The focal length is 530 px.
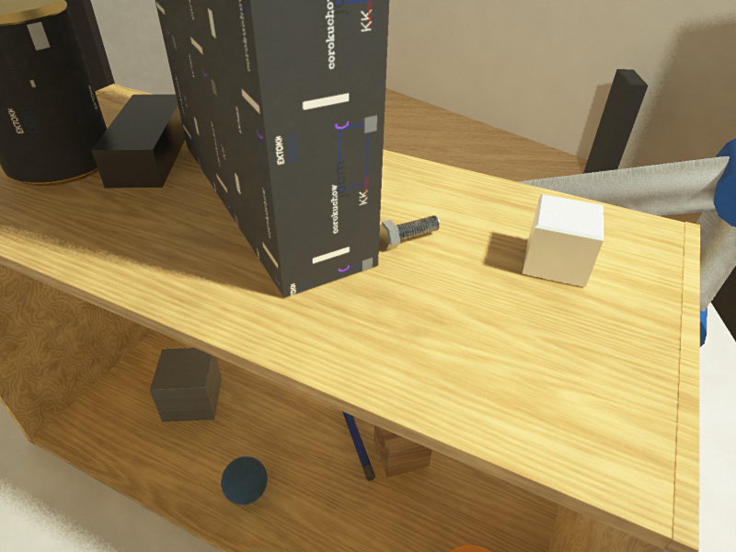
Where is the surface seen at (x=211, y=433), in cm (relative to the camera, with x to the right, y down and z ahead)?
(-16.5, 16.6, 55.1)

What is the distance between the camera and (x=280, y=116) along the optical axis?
22.1 centimetres

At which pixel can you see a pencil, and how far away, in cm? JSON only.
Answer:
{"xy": [360, 447], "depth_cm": 53.3}

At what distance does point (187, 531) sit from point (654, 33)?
2.503 m

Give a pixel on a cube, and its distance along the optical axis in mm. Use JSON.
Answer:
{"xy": [186, 385], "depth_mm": 531}

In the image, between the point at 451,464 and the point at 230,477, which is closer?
the point at 230,477

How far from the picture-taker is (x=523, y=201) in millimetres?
366

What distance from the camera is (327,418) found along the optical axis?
569mm

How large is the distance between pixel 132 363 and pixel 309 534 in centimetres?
29.9

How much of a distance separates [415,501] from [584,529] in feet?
0.616

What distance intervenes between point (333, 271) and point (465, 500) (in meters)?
0.323

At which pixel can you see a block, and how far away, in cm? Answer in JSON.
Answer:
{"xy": [141, 143], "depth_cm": 35.8}

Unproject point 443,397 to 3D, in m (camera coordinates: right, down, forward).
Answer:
(0.034, 0.055, 0.237)

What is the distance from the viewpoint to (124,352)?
2.058 feet

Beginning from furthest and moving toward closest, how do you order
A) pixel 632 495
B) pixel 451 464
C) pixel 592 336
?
pixel 451 464 → pixel 592 336 → pixel 632 495

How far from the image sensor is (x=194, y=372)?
1.784ft

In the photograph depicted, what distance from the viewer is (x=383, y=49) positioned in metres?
0.227

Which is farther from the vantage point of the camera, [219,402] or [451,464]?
[219,402]

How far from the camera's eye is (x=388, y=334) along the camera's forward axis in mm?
266

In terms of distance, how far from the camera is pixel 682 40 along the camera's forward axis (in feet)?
6.983

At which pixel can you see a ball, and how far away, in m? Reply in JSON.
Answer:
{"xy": [244, 480], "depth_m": 0.471}
